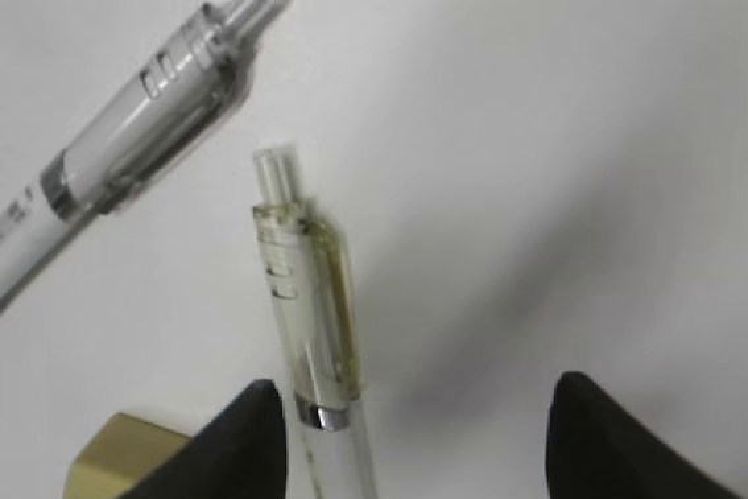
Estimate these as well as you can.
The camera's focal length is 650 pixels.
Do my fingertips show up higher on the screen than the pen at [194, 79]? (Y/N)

N

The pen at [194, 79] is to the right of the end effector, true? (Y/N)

N

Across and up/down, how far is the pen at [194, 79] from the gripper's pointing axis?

left by 4.0 centimetres, up by 5.9 centimetres

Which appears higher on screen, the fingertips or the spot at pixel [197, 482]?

the fingertips

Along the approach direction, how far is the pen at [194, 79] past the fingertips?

~2.6 centimetres

